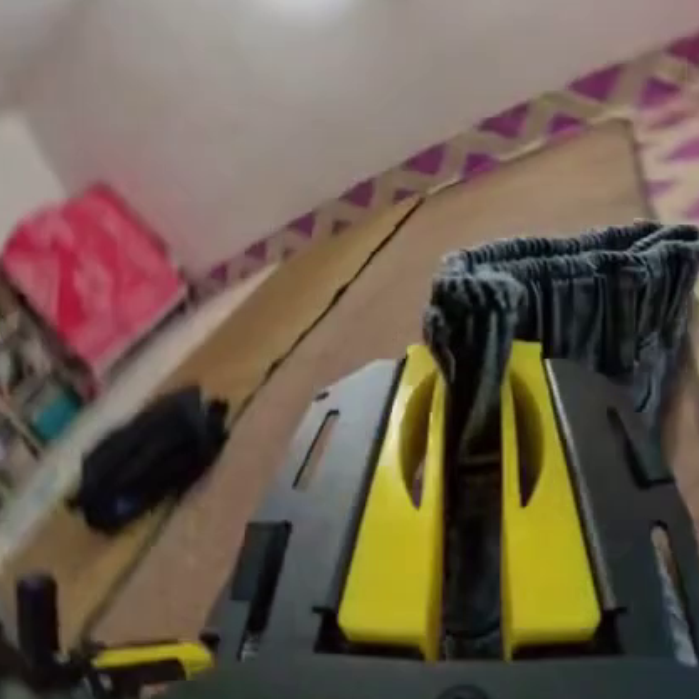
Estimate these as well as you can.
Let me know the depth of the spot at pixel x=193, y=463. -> 85.5 centimeters
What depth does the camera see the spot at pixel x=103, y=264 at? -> 261.6 centimeters
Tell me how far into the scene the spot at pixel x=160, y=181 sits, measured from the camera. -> 254.6 centimeters
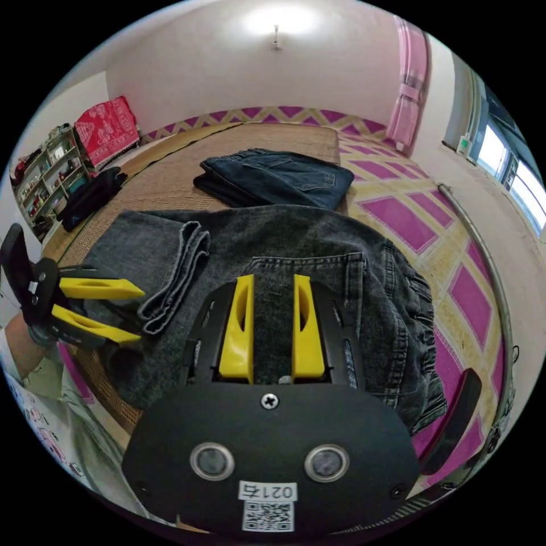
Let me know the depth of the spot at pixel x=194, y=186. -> 34.7 centimeters
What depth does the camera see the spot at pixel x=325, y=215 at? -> 18.9 centimeters
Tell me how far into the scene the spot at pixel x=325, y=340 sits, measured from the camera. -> 7.1 centimeters
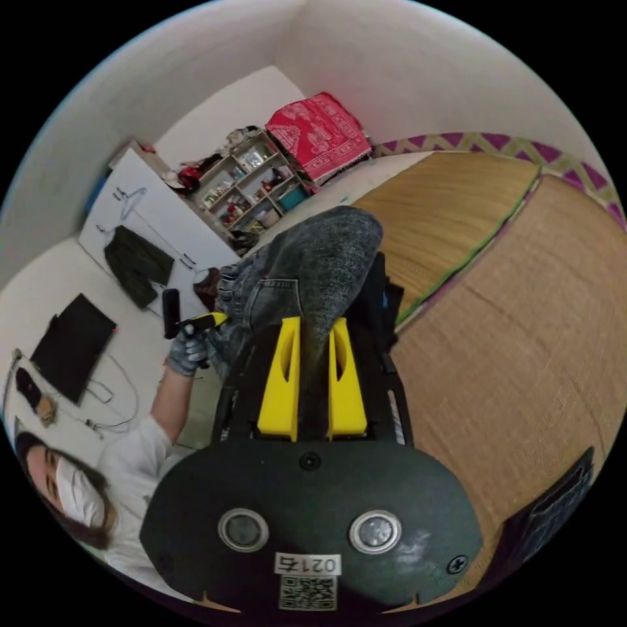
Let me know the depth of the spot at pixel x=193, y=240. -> 148.7 centimeters
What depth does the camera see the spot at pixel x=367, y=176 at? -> 121.9 centimeters
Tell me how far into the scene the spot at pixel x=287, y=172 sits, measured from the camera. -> 173.9 centimeters
